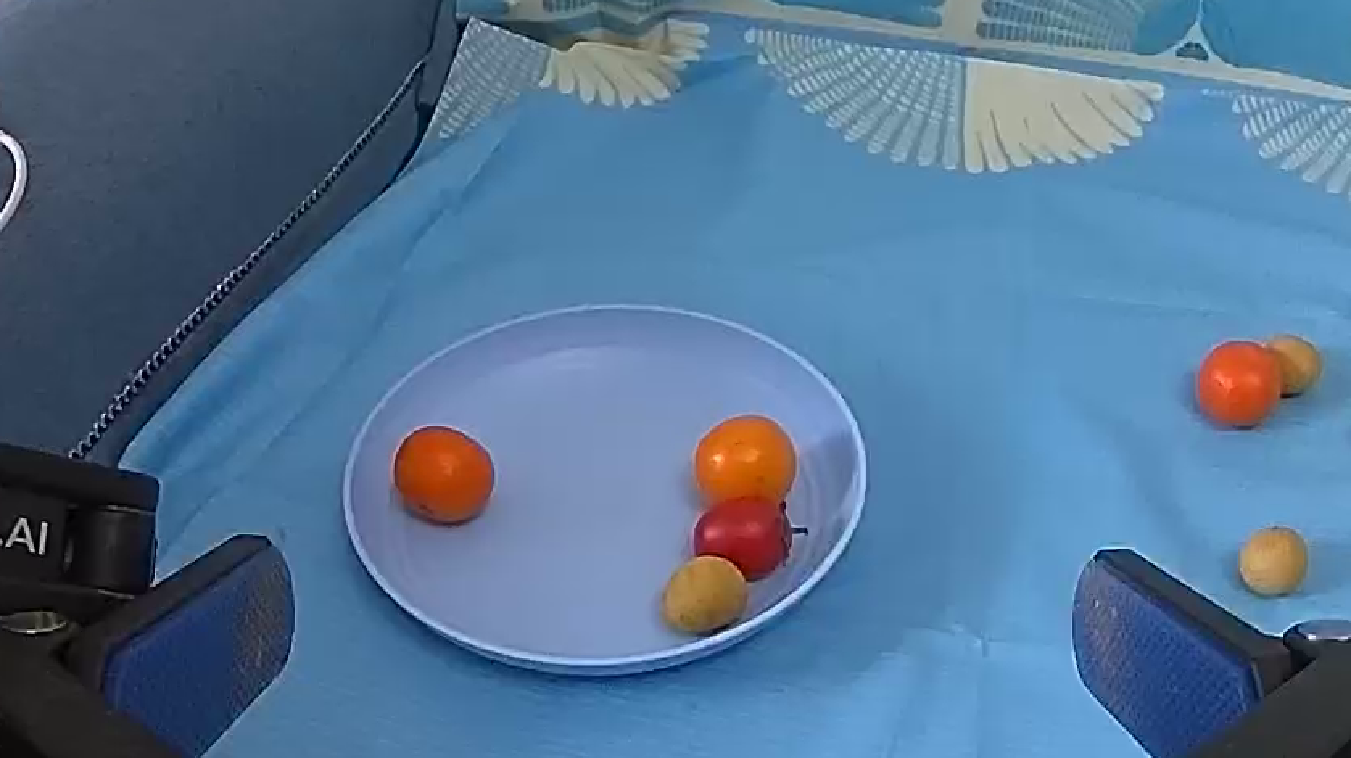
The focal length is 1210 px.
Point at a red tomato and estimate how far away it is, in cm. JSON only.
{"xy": [1239, 379], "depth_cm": 46.1}
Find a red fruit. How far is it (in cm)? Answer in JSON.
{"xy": [746, 530], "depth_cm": 40.9}
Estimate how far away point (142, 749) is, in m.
0.07
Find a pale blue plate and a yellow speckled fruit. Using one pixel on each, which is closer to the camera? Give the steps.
Pale blue plate: pixel (594, 407), depth: about 48.9 cm
Yellow speckled fruit: pixel (1274, 559), depth: about 38.6 cm
Compare the depths: 38.6 < 48.9
Closer: yellow speckled fruit
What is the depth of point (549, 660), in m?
0.37
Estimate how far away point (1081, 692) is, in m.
0.37
